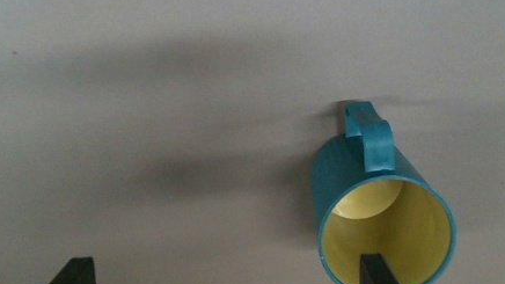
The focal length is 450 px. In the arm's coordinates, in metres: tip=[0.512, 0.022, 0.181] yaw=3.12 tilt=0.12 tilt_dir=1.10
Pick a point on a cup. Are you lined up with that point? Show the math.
Cup: at (374, 203)
Spot straight below the gripper: (256, 122)
Gap right in the image ≈ 0.092 m
Gap up in the image ≈ -0.064 m
Image right, in the arm's axes = (cos(yaw), sin(yaw)) = (cos(3.12), sin(3.12)) = (-1.000, 0.022)
Image up, in the arm's axes = (-sin(yaw), cos(yaw)) = (-0.022, -1.000)
Move = gap right * image right + gap up * image up = 0.092 * (-1.000, 0.022) + (-0.064) * (-0.022, -1.000) = (-0.091, 0.066) m
Goal = tip + move = (0.512, 0.022) + (-0.091, 0.066) = (0.421, 0.088) m
Distance to move = sqrt((-0.091)^2 + 0.066^2) = 0.112 m
Lined up (within 0.02 m)? 0.112 >= 0.02, so no
